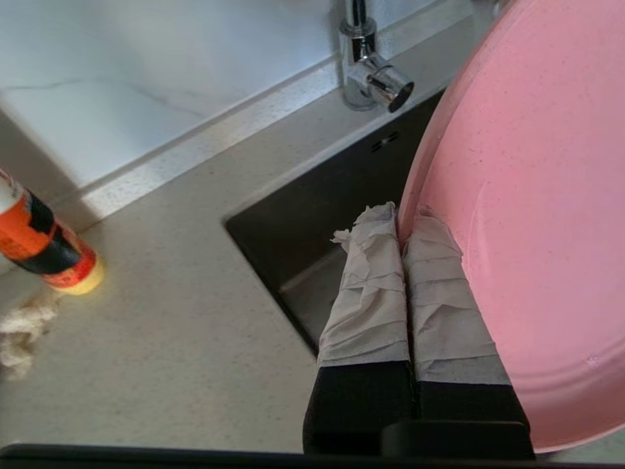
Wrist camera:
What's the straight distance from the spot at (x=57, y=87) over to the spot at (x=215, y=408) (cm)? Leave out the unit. 35.5
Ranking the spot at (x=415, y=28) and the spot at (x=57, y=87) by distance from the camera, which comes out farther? spot at (x=415, y=28)
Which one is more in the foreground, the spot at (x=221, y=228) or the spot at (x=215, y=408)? spot at (x=215, y=408)
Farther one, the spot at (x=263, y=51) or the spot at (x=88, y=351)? spot at (x=263, y=51)
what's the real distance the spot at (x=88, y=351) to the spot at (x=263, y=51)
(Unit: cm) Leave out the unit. 40.1
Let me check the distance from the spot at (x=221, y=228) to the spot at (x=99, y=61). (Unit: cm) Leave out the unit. 21.5
